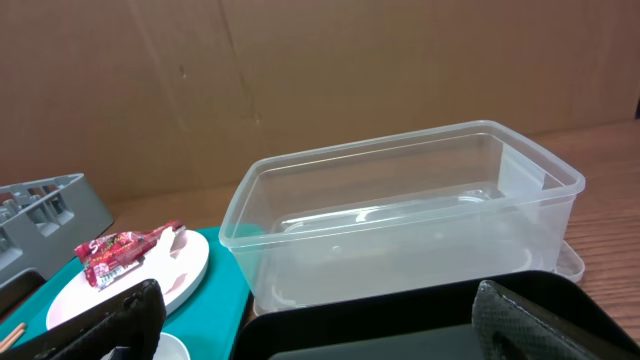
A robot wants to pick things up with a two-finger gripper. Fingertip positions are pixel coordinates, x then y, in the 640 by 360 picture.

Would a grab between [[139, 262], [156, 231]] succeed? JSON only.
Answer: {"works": true}

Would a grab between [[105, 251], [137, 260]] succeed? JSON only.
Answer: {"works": true}

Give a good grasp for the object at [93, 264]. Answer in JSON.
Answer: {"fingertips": [[151, 267], [201, 230]]}

